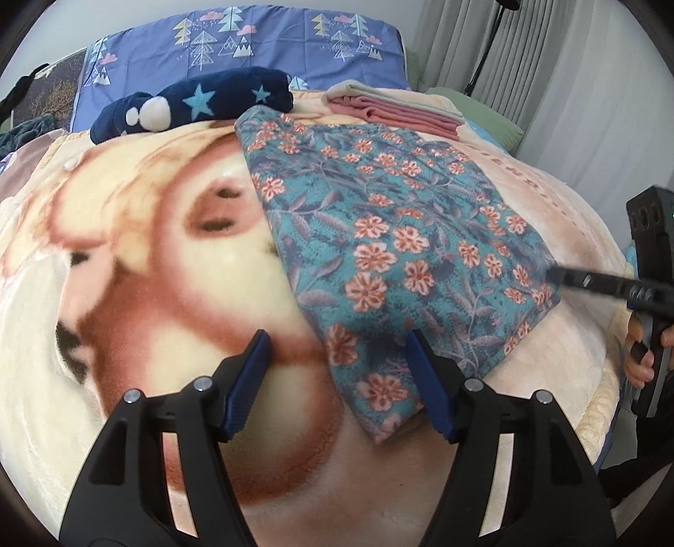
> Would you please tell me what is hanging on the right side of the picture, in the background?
It is a light-coloured curtain hanging in folds.
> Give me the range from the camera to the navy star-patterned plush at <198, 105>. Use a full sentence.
Relative to the camera, the navy star-patterned plush at <198, 105> sits at a depth of 0.284 m.
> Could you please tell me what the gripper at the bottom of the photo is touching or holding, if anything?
Apparently the floral fabric
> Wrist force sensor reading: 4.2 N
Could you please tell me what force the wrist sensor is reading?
4.2 N
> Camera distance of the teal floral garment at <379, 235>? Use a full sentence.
The teal floral garment at <379, 235> appears at a camera distance of 0.136 m.
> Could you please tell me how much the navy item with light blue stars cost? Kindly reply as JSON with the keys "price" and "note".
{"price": null, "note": "The price can't be told from the photo."}
